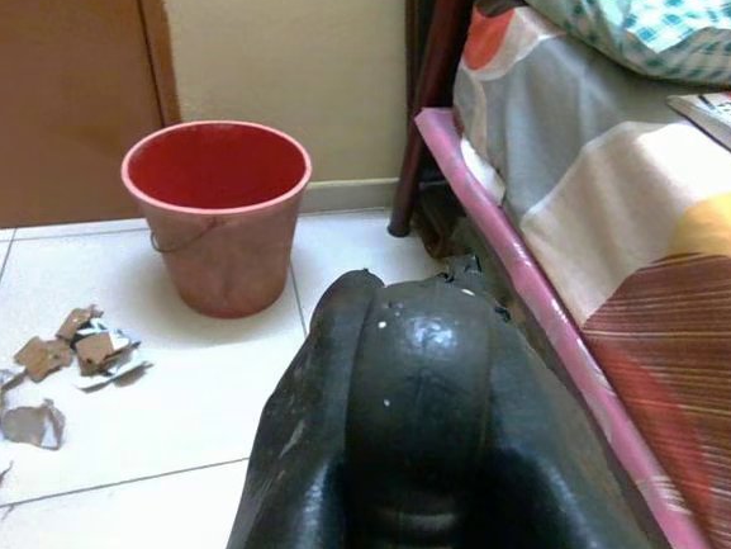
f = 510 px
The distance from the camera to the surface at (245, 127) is 92.3 centimetres.
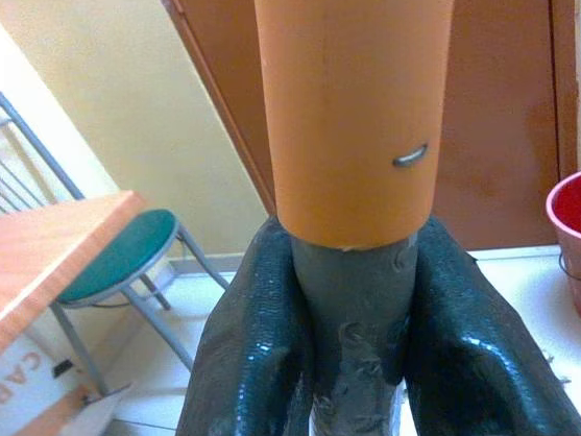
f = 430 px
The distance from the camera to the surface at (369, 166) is 5.4 centimetres.
